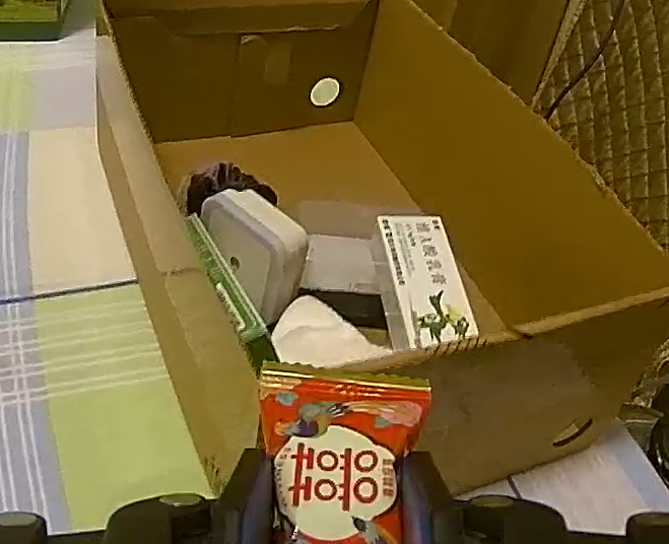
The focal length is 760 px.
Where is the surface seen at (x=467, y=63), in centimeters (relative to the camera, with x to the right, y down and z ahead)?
(8.3, -13.1, 45.9)

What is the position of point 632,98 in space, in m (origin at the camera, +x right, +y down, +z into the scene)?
(0.366, -0.214, 0.868)

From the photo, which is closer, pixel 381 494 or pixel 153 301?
pixel 381 494

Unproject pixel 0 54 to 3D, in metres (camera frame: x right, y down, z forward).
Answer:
(-0.299, -0.196, 0.616)

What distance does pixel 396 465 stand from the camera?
142mm

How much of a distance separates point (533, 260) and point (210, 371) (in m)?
0.220

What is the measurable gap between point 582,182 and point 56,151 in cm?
36.7

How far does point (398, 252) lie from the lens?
419 millimetres

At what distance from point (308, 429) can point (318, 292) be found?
306 mm

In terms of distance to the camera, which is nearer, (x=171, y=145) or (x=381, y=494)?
(x=381, y=494)

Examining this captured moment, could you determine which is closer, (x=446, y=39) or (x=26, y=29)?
(x=446, y=39)

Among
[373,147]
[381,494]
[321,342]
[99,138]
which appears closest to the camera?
[381,494]

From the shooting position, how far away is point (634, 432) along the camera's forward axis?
1.944 feet

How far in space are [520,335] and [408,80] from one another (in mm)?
293

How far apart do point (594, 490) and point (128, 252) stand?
313 mm

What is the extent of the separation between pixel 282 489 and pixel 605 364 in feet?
0.787

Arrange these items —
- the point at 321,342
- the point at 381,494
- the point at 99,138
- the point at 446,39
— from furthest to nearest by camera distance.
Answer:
the point at 99,138 → the point at 446,39 → the point at 321,342 → the point at 381,494

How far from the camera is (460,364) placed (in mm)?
278

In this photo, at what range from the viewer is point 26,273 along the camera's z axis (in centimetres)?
43.8

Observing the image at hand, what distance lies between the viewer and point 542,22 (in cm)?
104.3

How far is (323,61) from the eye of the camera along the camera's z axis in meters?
0.560

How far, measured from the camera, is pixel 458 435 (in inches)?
12.58

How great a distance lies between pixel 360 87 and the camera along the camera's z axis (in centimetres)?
59.2
